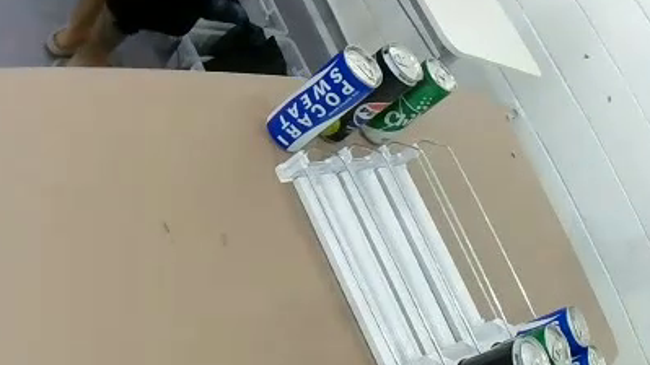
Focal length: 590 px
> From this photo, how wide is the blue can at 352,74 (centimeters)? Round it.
about 5 centimeters
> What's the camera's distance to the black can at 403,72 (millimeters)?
about 619 millimeters
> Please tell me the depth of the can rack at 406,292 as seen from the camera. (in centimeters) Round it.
about 67 centimeters
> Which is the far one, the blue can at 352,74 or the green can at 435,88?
the green can
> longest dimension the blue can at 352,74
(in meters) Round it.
about 0.13 meters
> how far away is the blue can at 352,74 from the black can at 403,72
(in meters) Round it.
about 0.09 meters
